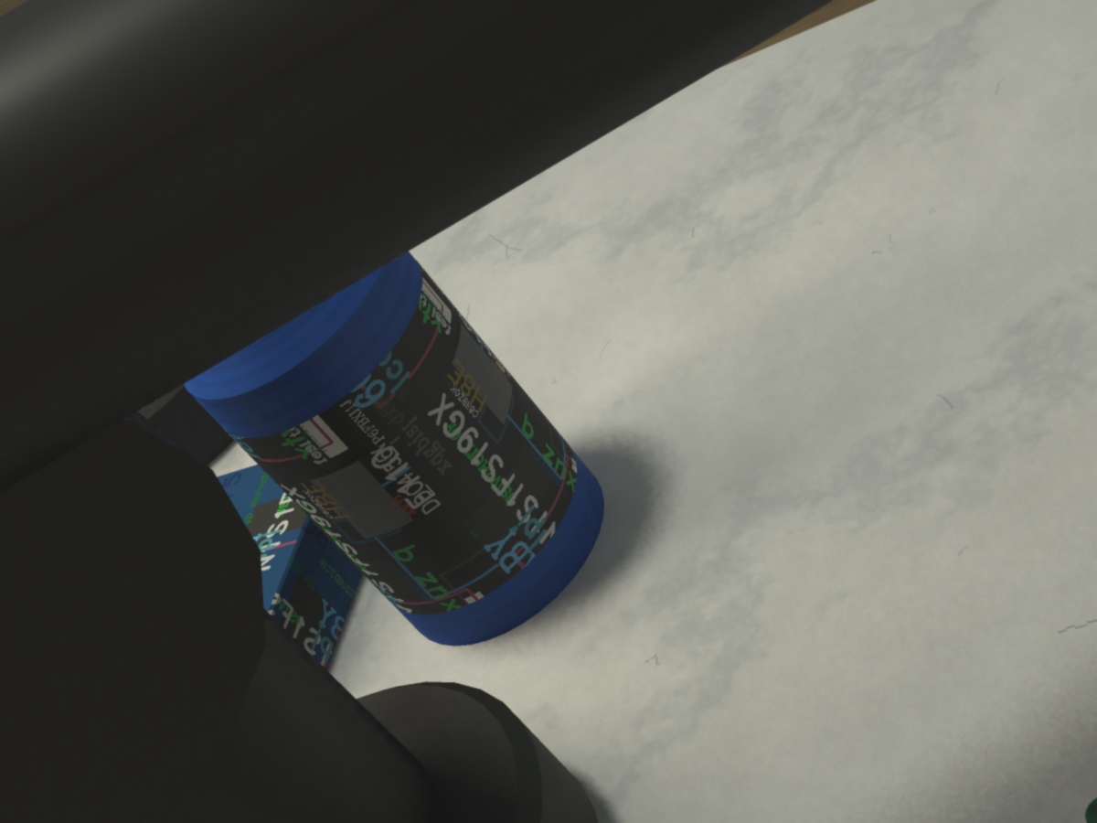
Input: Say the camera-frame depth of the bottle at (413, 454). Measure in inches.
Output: 21
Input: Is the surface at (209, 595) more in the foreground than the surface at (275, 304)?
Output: no
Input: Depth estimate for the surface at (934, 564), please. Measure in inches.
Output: 19
